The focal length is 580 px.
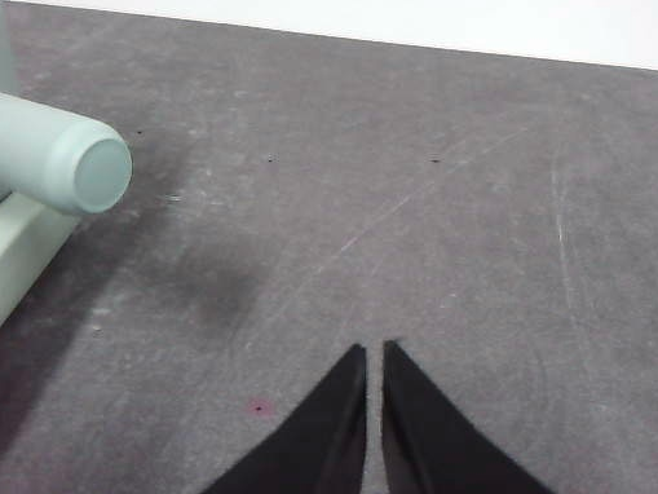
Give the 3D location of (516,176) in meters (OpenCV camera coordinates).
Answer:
(0.143, -0.054, 0.434)

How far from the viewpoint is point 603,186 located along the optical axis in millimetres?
430

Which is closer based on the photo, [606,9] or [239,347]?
[239,347]

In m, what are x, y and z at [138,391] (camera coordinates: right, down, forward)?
(-0.079, 0.060, 0.255)

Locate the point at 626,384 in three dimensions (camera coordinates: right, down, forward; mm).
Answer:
(142, 66, 273)

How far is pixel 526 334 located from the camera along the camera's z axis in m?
0.296

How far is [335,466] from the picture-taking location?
83 mm

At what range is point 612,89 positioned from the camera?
609mm

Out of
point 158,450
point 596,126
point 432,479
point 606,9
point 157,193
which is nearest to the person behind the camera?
point 432,479

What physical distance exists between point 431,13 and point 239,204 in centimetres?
40.7

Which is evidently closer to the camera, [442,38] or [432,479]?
[432,479]

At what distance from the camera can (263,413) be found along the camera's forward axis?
250 millimetres

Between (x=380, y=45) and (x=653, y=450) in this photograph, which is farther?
(x=380, y=45)

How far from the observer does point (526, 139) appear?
48.7 cm

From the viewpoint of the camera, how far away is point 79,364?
26.5cm

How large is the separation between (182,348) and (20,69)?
1.225 feet

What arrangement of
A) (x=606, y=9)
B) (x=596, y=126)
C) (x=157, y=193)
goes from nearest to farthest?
(x=157, y=193)
(x=596, y=126)
(x=606, y=9)

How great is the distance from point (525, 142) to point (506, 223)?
0.135 metres

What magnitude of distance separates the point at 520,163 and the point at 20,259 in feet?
1.145

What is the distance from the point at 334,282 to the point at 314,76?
311 mm

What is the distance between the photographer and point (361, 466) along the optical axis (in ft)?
0.365

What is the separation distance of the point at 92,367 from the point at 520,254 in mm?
241

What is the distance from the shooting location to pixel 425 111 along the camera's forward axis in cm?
52.0
